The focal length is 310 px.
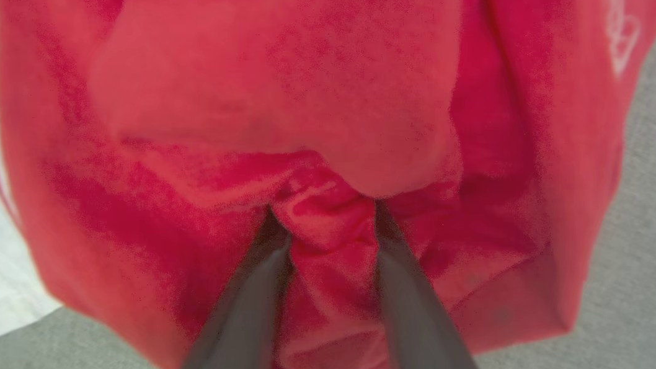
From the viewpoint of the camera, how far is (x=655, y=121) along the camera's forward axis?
0.086m

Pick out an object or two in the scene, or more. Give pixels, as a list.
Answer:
- garment [270, 75]

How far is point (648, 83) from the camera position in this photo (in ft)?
0.281

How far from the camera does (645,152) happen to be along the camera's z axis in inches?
3.45

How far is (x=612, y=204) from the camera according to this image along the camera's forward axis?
0.091 metres

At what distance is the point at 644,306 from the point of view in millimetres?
97

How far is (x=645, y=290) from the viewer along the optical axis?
0.314ft

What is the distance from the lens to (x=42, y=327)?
11.2 centimetres

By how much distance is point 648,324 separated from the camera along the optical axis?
98 millimetres

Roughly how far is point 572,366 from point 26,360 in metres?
0.206

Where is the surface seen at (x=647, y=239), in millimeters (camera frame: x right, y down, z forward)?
(107, 19, 92)

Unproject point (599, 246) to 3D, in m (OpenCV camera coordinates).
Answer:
(0.090, 0.021, 0.093)
